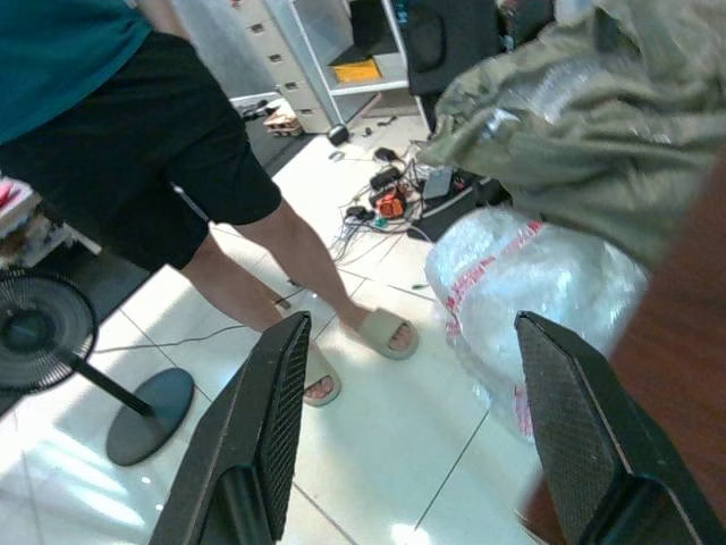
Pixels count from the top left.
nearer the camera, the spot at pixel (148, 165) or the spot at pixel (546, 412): The spot at pixel (546, 412)
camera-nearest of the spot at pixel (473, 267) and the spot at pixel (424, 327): The spot at pixel (473, 267)
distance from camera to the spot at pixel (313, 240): 102.9 centimeters
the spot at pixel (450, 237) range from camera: 88.9 centimeters
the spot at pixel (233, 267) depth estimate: 99.2 centimeters
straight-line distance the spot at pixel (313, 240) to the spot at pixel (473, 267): 38.8 centimeters
